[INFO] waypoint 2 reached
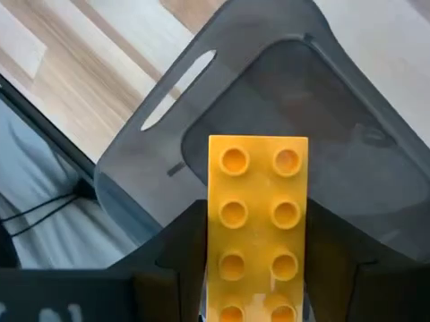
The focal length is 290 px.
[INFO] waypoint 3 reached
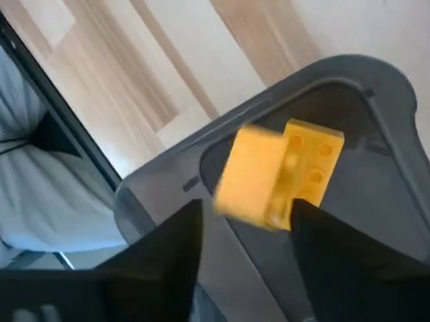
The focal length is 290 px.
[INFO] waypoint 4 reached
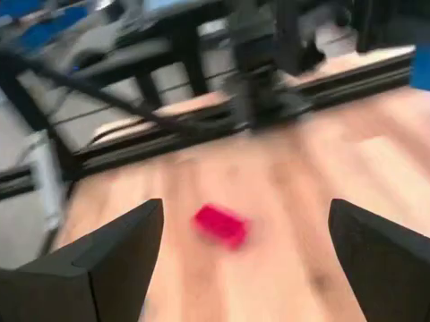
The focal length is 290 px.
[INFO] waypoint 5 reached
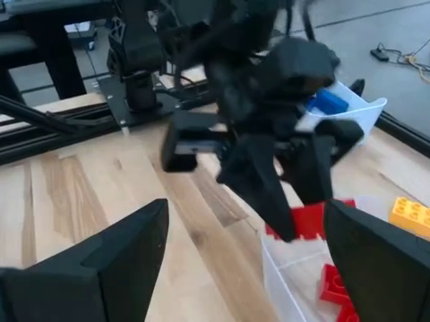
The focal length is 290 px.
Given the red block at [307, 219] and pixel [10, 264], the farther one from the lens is pixel [10, 264].
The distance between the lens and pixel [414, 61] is two hundred eighty centimetres.
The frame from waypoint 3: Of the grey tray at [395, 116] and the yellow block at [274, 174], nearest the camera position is the yellow block.
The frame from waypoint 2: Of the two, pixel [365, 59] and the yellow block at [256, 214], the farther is pixel [365, 59].
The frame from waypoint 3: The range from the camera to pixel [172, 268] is six centimetres.
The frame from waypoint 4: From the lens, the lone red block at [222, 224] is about thirty-four centimetres away.
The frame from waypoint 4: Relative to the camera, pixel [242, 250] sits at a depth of thirty-three centimetres.
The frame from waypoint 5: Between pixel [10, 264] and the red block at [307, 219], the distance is thirty-six centimetres.
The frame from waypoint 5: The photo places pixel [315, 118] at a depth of forty-three centimetres.
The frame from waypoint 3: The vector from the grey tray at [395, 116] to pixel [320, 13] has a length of seven centimetres.
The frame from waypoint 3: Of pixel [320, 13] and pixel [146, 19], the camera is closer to pixel [320, 13].
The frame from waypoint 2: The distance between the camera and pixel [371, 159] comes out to nineteen centimetres.
